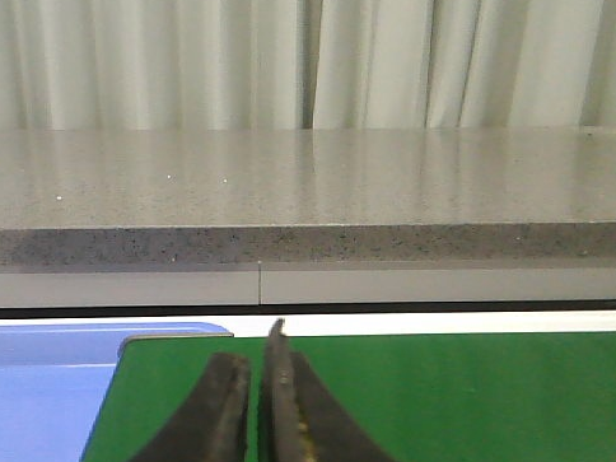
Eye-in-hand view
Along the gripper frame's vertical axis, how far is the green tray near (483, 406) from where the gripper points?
The gripper should go 5 inches down.
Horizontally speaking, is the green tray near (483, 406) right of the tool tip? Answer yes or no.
yes
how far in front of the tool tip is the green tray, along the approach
8 inches in the pointing direction.
